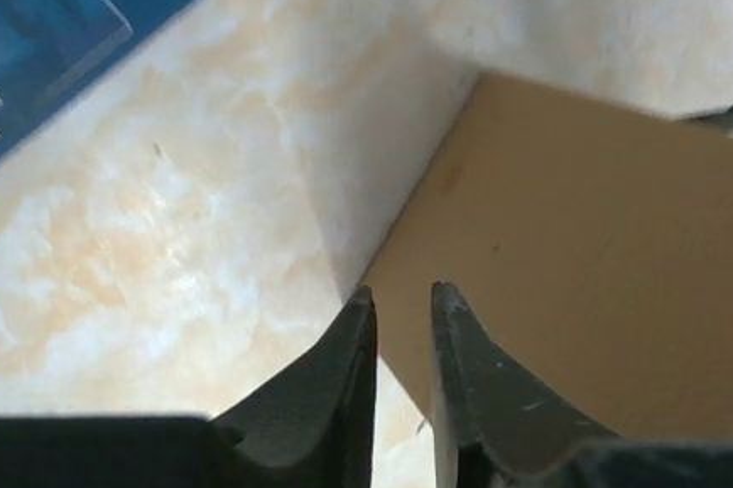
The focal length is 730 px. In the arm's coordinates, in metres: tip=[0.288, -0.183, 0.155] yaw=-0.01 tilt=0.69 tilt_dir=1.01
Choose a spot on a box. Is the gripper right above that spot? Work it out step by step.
Box: at (701, 272)
Going straight down, the gripper lands at: (255, 156)
Error right in the picture ≈ 0.074 m
Error up in the picture ≈ -0.004 m
Picture right, in the arm's axes = (cos(yaw), sin(yaw)) = (cos(-0.01), sin(-0.01)) = (1.000, -0.010)
Picture up, in the arm's axes = (-sin(yaw), cos(yaw)) = (0.010, 1.000)
Move = error right · picture right + error up · picture up = 0.074 · (1.000, -0.010) + (-0.004) · (0.010, 1.000) = (0.074, -0.005) m
New position = tip + move = (0.288, -0.183) + (0.074, -0.005) = (0.362, -0.188) m
Length of the move = √(0.074² + (-0.005)²) = 0.074 m
Lined up (within 0.02 m)? 0.074 ≥ 0.02, so no
